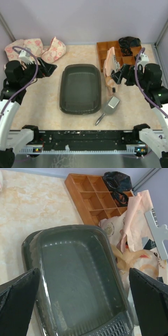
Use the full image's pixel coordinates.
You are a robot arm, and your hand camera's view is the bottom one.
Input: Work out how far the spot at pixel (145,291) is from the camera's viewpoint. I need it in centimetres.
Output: approximately 11.0 centimetres
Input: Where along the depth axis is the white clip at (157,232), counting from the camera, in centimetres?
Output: approximately 44.2 centimetres
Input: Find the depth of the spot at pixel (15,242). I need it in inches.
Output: approximately 17.2 inches
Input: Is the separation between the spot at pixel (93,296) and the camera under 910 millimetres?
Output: yes
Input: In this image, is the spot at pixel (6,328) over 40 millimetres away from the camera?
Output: yes
